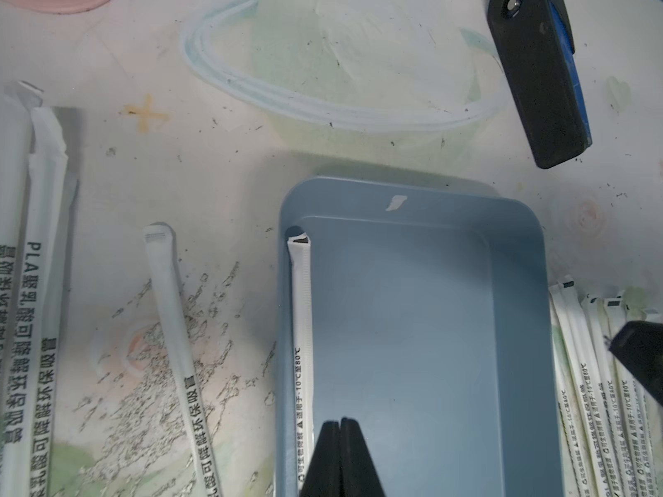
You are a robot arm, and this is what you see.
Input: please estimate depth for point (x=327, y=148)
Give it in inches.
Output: 8.1 in
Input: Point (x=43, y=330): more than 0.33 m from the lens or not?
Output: No
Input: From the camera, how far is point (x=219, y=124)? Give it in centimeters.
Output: 19.0 cm
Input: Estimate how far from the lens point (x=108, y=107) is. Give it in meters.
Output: 0.174 m
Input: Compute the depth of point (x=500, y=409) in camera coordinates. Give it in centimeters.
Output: 20.9 cm
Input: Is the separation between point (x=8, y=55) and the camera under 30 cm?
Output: Yes
